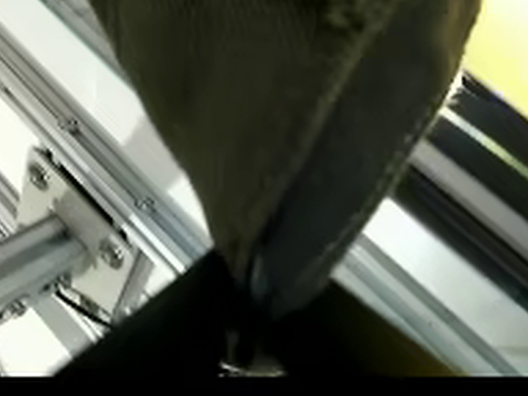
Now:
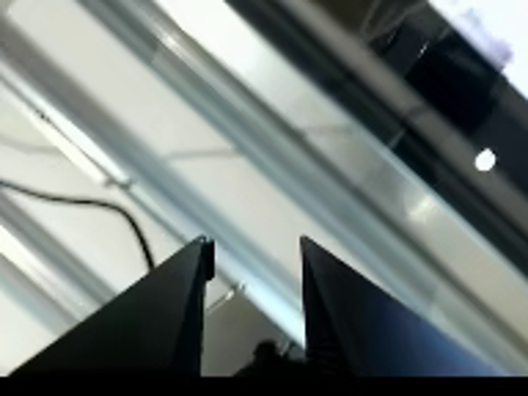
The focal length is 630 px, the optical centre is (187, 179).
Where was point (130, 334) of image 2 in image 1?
on the gripper
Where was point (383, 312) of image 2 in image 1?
on the gripper
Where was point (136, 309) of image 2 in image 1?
on the gripper
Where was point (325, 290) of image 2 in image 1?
on the gripper
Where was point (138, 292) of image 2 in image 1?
on the gripper
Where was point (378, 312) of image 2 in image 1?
on the gripper
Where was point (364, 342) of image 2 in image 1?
on the gripper
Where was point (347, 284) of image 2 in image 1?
on the gripper
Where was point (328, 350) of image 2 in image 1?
on the gripper
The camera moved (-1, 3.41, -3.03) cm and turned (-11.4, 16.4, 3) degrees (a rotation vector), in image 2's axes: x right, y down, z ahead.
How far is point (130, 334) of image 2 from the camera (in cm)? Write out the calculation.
Match in image 1: it moves with the camera, so can't triangulate
Depth by eye ≈ 11.1 cm
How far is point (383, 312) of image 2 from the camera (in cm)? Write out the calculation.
Match in image 1: it moves with the camera, so can't triangulate
Depth by eye ≈ 11.8 cm
